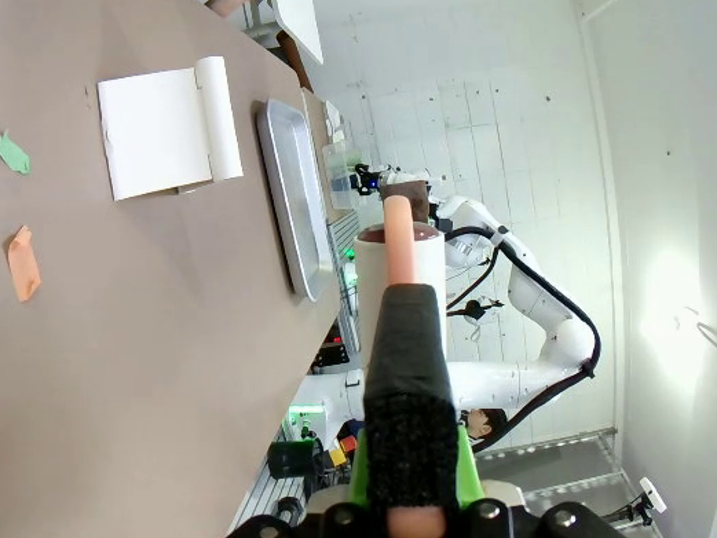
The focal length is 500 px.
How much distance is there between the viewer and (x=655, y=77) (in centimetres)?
243.2

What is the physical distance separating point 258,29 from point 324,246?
0.773 metres

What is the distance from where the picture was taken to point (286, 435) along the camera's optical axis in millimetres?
1069

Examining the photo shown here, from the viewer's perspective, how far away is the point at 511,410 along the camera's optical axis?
3.508 ft

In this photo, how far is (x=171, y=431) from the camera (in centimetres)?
39.8

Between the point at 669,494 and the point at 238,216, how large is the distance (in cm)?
357.0

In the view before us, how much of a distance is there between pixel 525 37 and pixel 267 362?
3.713 metres

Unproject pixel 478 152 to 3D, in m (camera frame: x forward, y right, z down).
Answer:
(3.759, 0.928, -0.920)

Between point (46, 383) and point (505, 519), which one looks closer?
point (505, 519)

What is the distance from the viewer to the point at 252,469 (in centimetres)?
54.7

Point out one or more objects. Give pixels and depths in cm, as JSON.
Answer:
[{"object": "scraps", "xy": [22, 264], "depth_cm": 26.1}]

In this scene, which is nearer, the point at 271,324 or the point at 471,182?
the point at 271,324

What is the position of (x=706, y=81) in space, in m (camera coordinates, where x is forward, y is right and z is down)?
(1.927, 1.705, -0.954)

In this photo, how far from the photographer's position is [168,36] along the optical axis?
1.630 feet

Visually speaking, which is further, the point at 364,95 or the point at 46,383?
the point at 364,95

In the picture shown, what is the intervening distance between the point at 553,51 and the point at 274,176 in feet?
11.577

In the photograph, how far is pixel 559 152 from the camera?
3648 mm

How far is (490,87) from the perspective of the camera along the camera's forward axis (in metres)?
3.636
